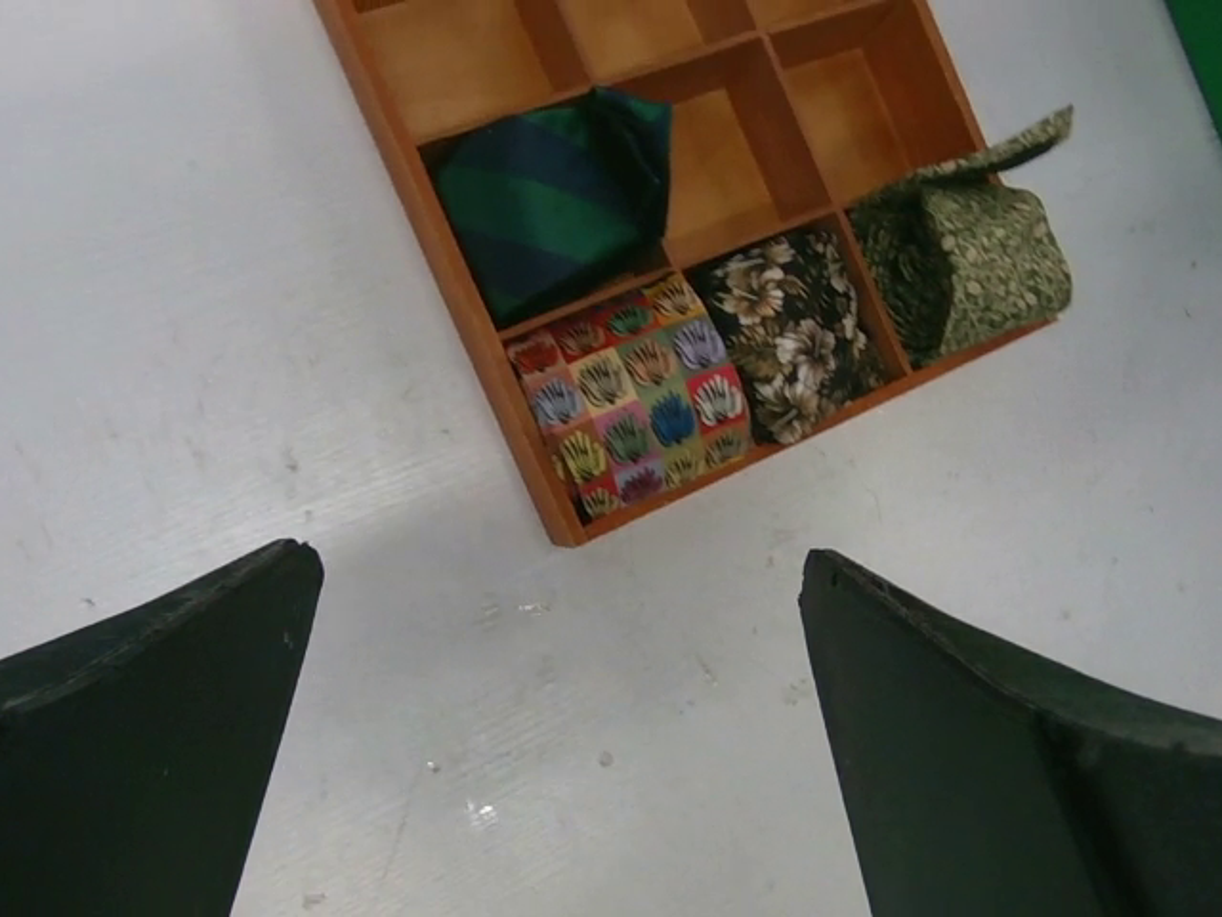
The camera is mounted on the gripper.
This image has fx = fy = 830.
measured depth of the fabric at (550, 180): 12.2in
the fabric at (550, 180) breadth: 3.5in
